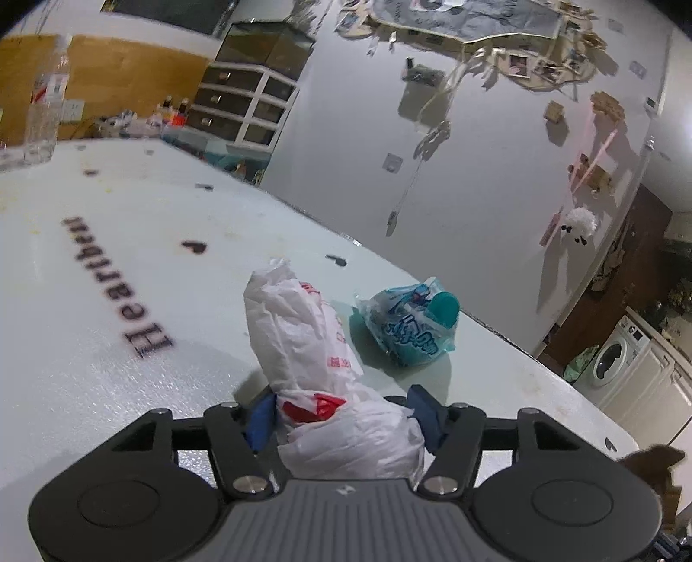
1. Can you tell how far the surface at x=330, y=95 is from the camera?
Options: 456 mm | 936 mm | 3942 mm | 1921 mm
936 mm
2. From this vantage point, how far off is the surface at x=522, y=141?
Options: 709 mm | 1063 mm | 473 mm
709 mm
3. Estimate how far from the lens the surface at x=309, y=157 is.
Options: 1721 mm | 632 mm | 1043 mm | 383 mm
1043 mm
4. Let me know the depth of the surface at x=132, y=336.
Options: 333 mm | 1301 mm | 658 mm | 169 mm
169 mm
5. Is the surface at x=302, y=49 further back in the scene than the surface at x=399, y=348?
Options: Yes | No
Yes
6. Give me the depth of the surface at x=249, y=349.
Options: 207 mm | 141 mm | 97 mm
207 mm
